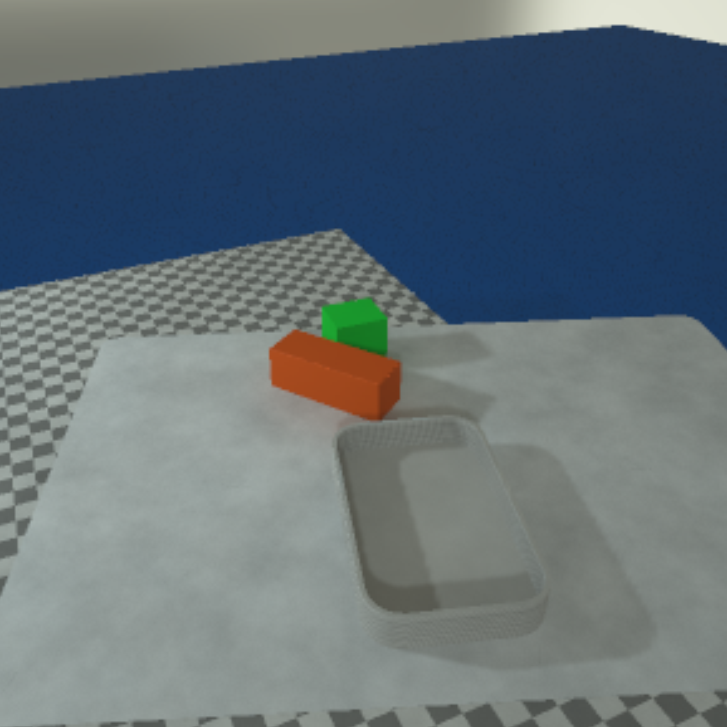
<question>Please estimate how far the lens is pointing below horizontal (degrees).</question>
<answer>33</answer>
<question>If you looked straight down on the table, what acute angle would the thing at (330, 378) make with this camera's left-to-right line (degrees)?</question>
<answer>29</answer>
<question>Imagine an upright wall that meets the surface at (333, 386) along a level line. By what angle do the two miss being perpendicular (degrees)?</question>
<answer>89</answer>
